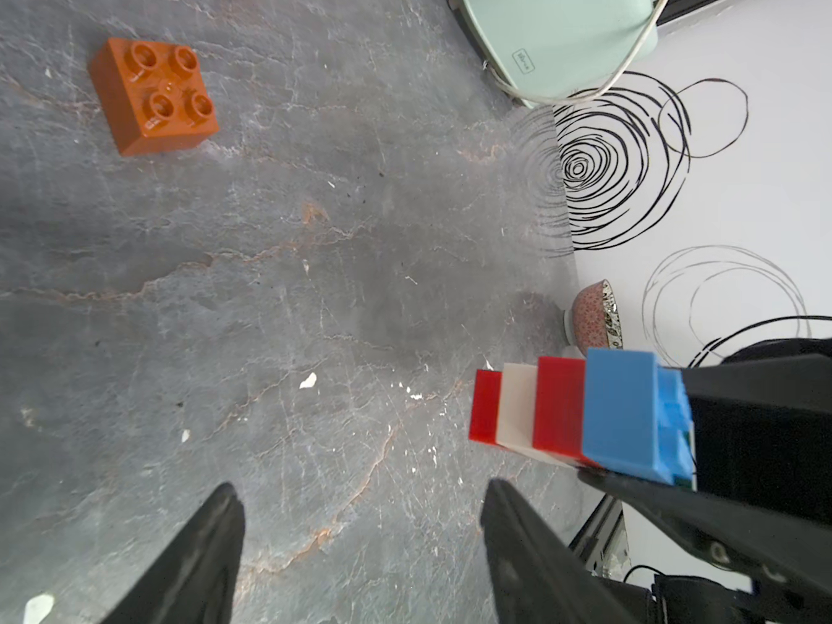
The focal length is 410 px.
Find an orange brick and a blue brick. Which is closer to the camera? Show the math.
Orange brick: at (157, 105), depth ≈ 14.5 cm
Blue brick: at (635, 393), depth ≈ 12.4 cm
Comparison: 12.4 < 14.5
Closer: blue brick
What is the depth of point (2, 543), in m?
0.110
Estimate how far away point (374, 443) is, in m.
0.234
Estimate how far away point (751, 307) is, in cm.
60.8
